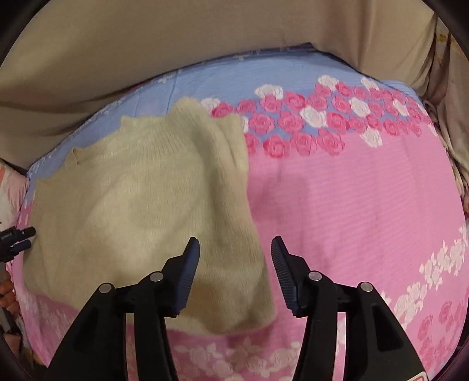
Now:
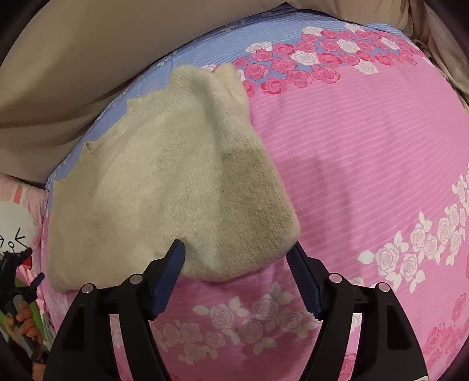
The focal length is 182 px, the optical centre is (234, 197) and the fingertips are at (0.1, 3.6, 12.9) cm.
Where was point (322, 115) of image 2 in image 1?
[317, 194]
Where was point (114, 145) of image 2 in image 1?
[103, 166]
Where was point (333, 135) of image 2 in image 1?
[323, 217]
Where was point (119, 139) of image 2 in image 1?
[108, 160]
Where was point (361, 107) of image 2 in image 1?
[356, 188]
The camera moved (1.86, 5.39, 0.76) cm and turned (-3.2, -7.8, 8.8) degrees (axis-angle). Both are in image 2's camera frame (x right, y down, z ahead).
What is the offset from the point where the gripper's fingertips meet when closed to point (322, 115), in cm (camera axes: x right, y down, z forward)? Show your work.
Same point in image 1: (317, 194)
Lens distortion: too large to triangulate
Depth ≈ 15.3 cm
Right of the camera ≈ 8.8 cm
Down from the camera ≈ -8.1 cm
Offset = (right, down, depth) - fingertips = (8.8, -8.1, 15.3) - (0.1, 3.6, 12.9) = (8.7, -11.7, 2.4) cm
Would closing now pinch that exact spot? no
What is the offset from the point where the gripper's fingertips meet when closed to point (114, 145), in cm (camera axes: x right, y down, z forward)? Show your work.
Same point in image 1: (103, 166)
Lens distortion: too large to triangulate
Depth ≈ 23.9 cm
Right of the camera ≈ -19.5 cm
Down from the camera ≈ -8.3 cm
Offset = (right, down, depth) - fingertips = (-19.5, -8.3, 23.9) - (0.1, 3.6, 12.9) = (-19.6, -11.9, 11.0) cm
Would closing now pinch that exact spot? no
